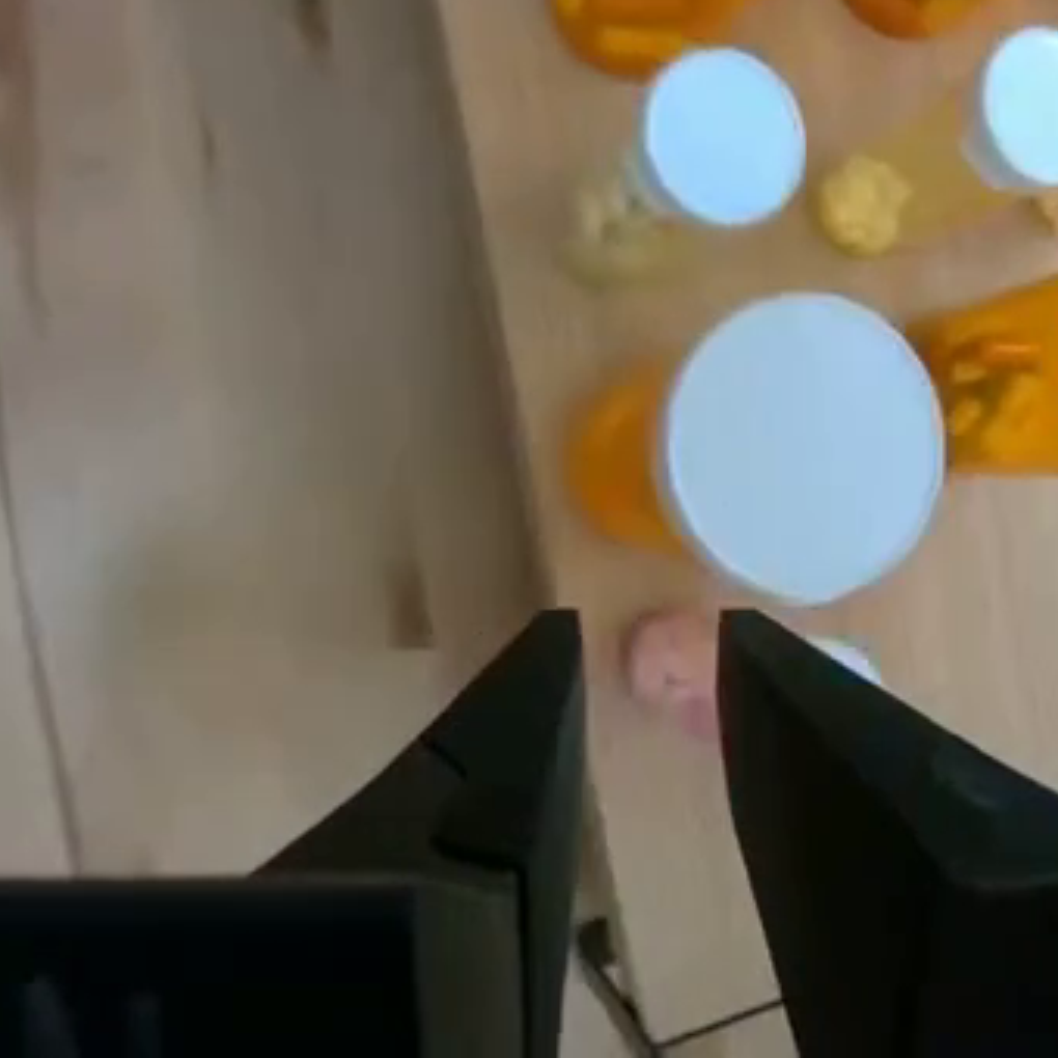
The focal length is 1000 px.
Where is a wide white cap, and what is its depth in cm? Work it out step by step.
Position in the image: (801, 434)
Edges: (743, 582), (864, 309)
Size in the image = sqrt((864 - 743)**2 + (582 - 309)**2) = 299 px
Physical size ~ 4.4 cm
Depth = focal length * physical size / size in the image = 1000 * 4.4 / 299 = 14.7 cm
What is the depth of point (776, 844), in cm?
8.5
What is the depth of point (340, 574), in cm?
23.6
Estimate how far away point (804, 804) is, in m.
0.078
